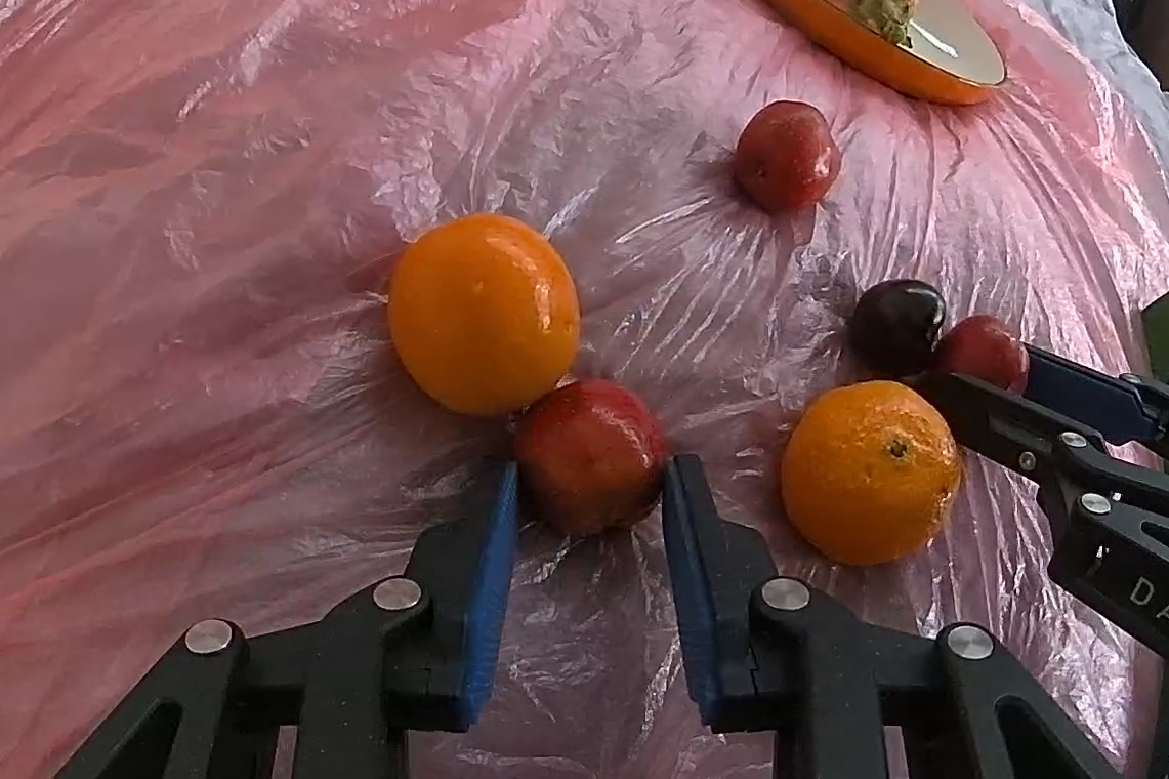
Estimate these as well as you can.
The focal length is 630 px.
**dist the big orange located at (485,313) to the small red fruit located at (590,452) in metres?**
around 0.032 meters

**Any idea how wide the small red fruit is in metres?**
around 0.028 meters

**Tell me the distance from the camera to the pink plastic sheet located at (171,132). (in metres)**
around 0.128 meters

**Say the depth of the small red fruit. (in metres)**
around 0.115 meters

